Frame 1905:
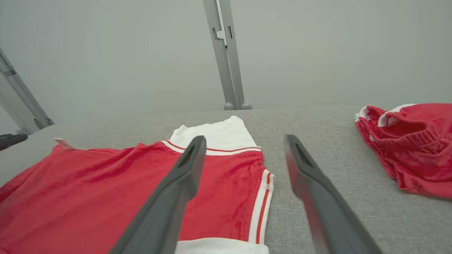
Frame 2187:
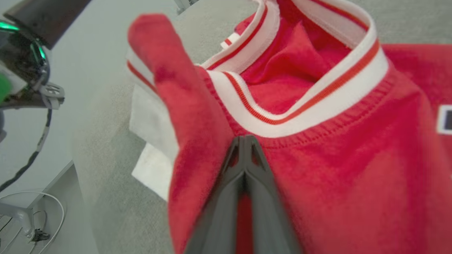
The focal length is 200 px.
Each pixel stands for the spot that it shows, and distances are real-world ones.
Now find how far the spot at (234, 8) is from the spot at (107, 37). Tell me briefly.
It's about 0.826 meters.
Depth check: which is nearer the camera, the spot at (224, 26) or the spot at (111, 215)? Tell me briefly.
The spot at (111, 215), by the look of it.
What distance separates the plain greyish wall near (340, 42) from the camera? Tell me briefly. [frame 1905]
The plain greyish wall near (340, 42) sits about 0.539 meters away.
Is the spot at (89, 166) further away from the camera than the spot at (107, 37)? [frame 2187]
no
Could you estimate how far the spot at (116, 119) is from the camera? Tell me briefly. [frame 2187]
Somewhere near 0.285 meters.
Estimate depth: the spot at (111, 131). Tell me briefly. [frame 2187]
About 0.272 meters.
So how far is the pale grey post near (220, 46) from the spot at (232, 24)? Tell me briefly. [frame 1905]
Around 0.081 meters, point to point.
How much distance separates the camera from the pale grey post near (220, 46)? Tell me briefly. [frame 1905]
Estimated at 0.648 meters.
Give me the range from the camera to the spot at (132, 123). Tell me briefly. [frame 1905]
The spot at (132, 123) sits about 0.464 meters away.
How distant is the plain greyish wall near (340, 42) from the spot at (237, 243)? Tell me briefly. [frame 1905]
They're about 0.596 meters apart.
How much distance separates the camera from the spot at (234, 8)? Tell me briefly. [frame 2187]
That's 0.328 meters.
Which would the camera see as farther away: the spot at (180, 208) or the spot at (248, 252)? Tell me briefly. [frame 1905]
Farther: the spot at (248, 252)
